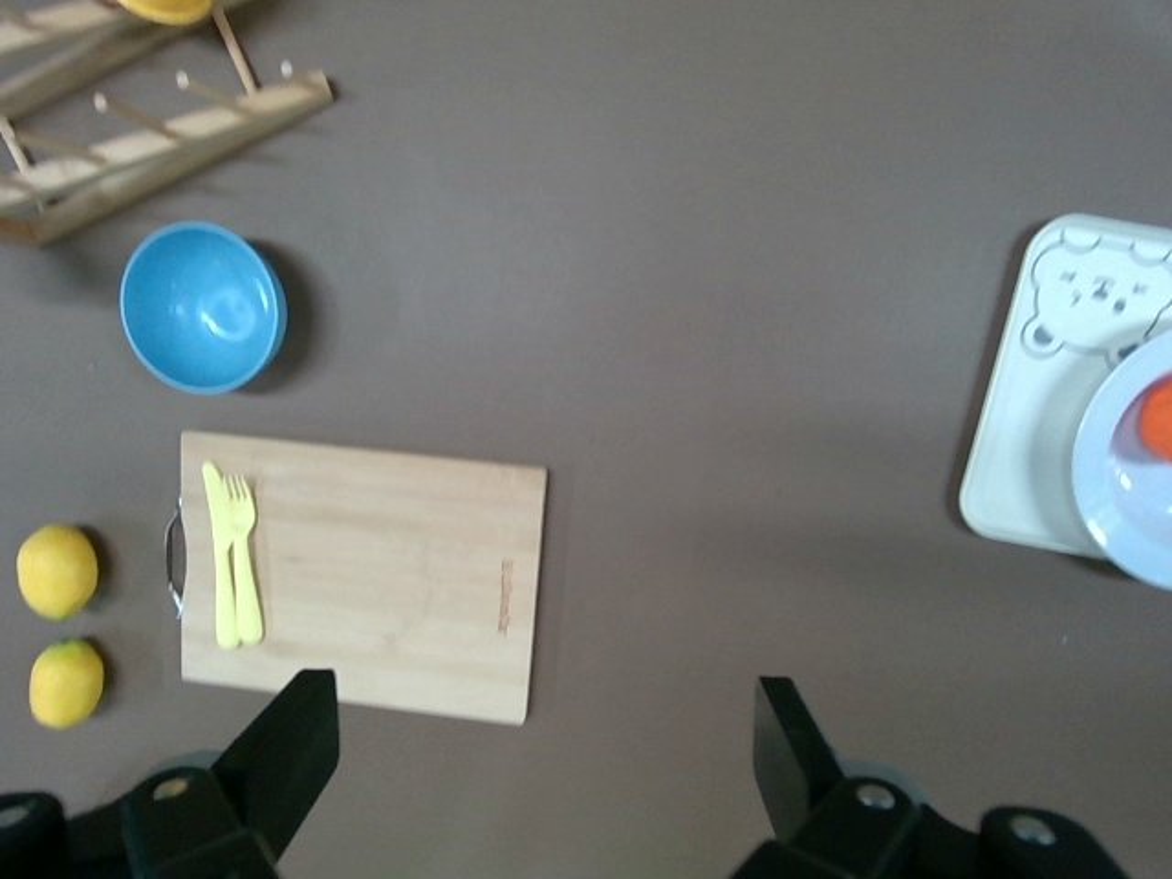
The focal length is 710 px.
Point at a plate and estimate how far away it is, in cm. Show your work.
Location: (1121, 480)
Endpoints: (1121, 363), (1121, 568)
Size in pixels = 568 - 363 = 205 px
Physical size ≈ 16.9 cm
Depth = focal length × physical size / size in pixels = 710 × 16.9 / 205 = 58.5 cm
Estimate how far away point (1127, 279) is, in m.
0.57
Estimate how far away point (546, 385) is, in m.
0.61
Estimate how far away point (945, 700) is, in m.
0.63
